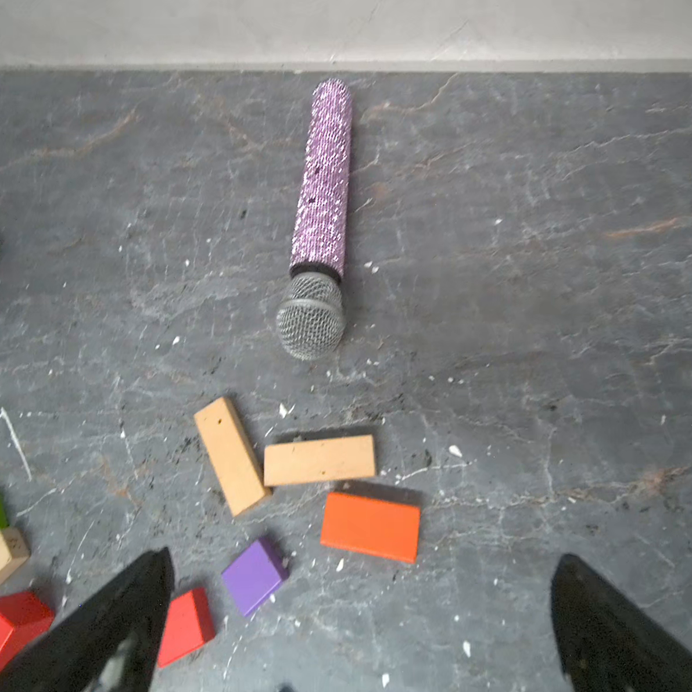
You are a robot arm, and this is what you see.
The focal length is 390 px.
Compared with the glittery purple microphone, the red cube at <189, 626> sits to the left in the photo.
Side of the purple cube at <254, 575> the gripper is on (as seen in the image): right
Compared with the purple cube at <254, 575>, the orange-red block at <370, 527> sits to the right in the photo.
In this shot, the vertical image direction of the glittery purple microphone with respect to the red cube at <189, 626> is up.
